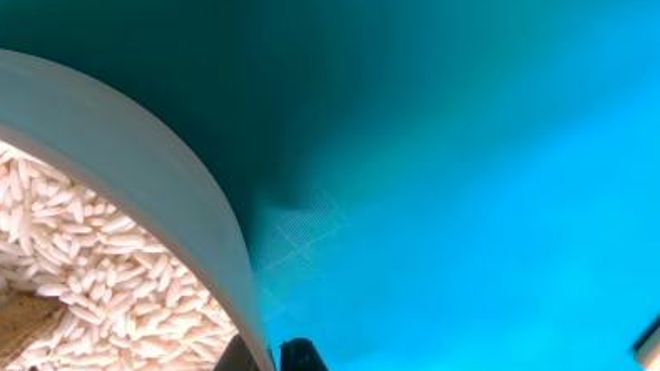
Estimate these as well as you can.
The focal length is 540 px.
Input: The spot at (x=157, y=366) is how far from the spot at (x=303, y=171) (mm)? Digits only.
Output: 52
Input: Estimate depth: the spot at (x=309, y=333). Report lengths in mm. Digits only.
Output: 133
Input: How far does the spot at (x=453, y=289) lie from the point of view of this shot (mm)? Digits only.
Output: 129
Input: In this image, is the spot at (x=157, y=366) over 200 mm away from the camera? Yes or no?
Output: no
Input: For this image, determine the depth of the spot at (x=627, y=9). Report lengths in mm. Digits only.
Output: 99
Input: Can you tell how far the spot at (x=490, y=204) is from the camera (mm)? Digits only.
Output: 117
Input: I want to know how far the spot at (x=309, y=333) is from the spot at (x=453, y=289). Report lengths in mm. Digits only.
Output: 36
